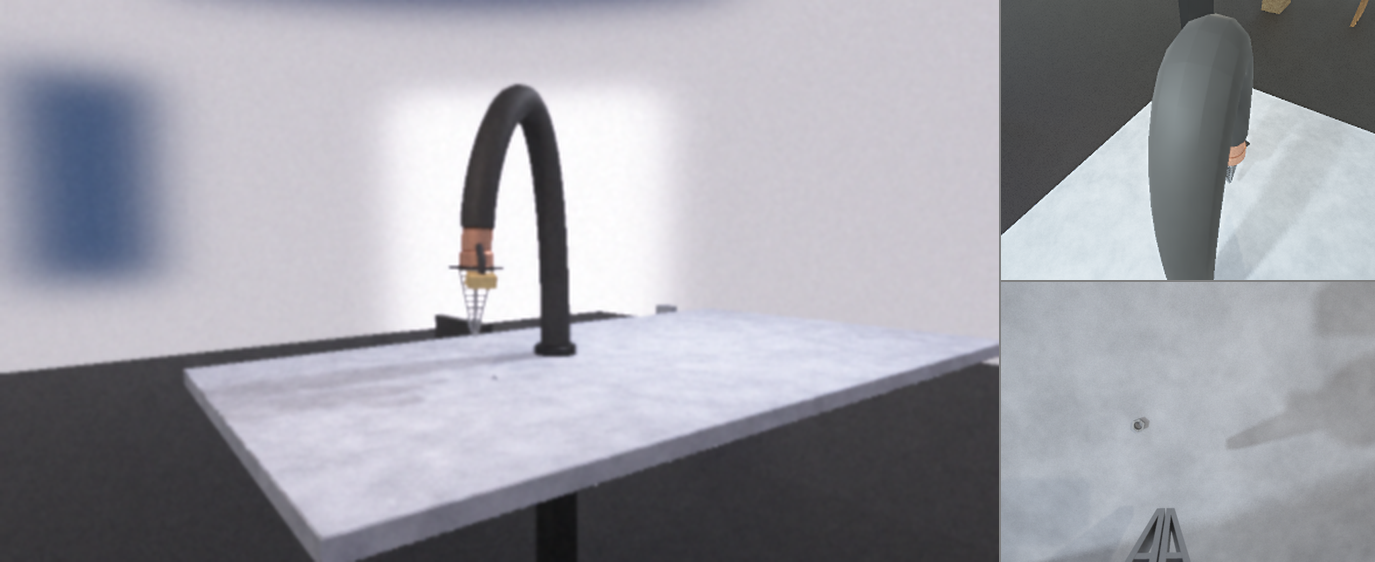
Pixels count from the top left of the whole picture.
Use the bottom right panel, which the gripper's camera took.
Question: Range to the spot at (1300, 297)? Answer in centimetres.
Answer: Around 15.0 centimetres

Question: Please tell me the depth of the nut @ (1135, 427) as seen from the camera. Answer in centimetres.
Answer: Around 16.0 centimetres

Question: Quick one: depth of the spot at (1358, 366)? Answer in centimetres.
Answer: Around 16.3 centimetres

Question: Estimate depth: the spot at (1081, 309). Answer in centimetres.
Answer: Around 14.3 centimetres

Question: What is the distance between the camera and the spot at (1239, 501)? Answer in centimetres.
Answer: Around 18.1 centimetres

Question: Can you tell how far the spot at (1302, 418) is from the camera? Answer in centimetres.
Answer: Around 16.9 centimetres

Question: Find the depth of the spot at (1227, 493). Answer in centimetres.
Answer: Around 17.9 centimetres

